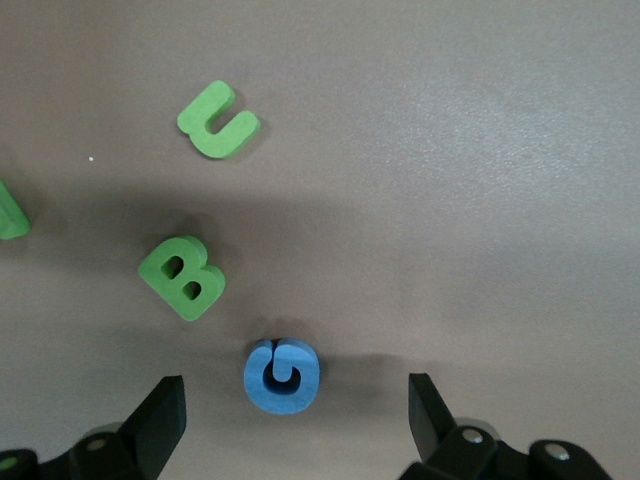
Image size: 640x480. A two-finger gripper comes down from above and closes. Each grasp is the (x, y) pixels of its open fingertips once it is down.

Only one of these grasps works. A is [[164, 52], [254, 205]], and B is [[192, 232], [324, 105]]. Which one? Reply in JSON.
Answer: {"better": "A", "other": "misses"}

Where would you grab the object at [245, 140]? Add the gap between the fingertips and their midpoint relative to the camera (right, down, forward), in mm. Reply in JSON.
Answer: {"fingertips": [[179, 166], [265, 81]], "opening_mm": 47, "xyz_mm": [-39, -45, 148]}

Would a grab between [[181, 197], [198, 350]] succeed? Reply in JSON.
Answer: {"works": true}

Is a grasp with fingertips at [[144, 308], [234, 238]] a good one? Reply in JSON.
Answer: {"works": true}

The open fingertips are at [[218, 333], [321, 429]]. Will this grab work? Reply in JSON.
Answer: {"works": true}

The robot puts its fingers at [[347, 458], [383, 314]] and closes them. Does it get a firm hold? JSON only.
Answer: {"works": false, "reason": "misses"}

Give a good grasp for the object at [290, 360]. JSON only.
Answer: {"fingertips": [[221, 359], [344, 383]]}

